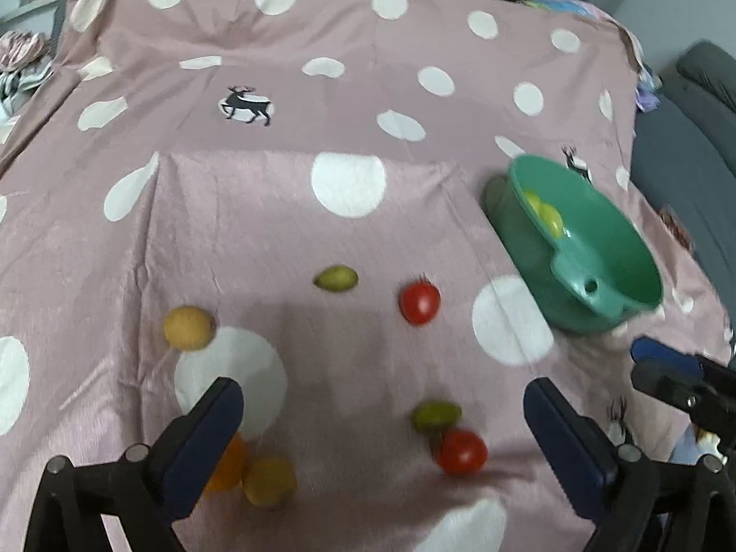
To get the small yellow fruit seen at (187, 325) more centred, should the arm rotate the camera a bit right?
A. yes B. no
Answer: B
Would a robot that believes the small yellow fruit seen at (187, 325) is further right than the red tomato seen at (418, 298) in this view be mistaken?
A. yes B. no
Answer: A
